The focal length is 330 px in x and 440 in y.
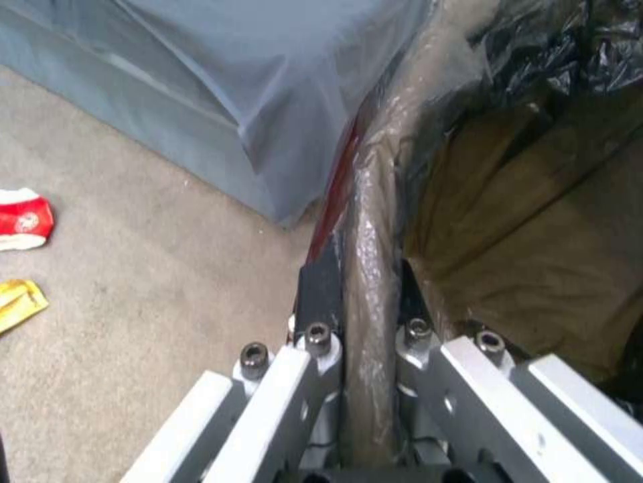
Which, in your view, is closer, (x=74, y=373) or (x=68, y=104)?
(x=74, y=373)

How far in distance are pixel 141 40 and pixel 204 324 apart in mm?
335

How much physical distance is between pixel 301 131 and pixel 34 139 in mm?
696

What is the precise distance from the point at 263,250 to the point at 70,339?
0.318 m

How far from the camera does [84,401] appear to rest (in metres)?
0.455

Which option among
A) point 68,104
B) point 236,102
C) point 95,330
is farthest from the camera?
point 68,104

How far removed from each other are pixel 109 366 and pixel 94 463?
0.338 feet

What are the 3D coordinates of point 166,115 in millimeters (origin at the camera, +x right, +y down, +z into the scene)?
(-295, -188, 628)

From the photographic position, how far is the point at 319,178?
1.623 feet

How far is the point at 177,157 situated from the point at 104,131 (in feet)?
0.744

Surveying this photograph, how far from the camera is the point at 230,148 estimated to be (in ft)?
1.907

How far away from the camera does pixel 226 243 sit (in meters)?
0.619

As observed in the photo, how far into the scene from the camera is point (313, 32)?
436 millimetres

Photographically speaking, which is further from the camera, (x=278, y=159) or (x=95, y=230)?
(x=95, y=230)

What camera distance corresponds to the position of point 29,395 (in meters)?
0.453

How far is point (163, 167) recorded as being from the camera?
718mm

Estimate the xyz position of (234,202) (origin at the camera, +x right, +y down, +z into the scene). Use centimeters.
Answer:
(-17.5, -6.7, 67.4)

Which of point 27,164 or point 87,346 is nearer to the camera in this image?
point 87,346

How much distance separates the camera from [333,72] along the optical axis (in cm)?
44.5

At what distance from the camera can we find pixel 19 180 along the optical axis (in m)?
0.661

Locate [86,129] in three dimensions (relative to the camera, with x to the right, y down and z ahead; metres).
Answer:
(-0.553, -0.207, 0.770)

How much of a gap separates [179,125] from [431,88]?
60.3 cm

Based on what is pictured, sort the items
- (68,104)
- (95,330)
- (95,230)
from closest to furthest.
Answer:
1. (95,330)
2. (95,230)
3. (68,104)
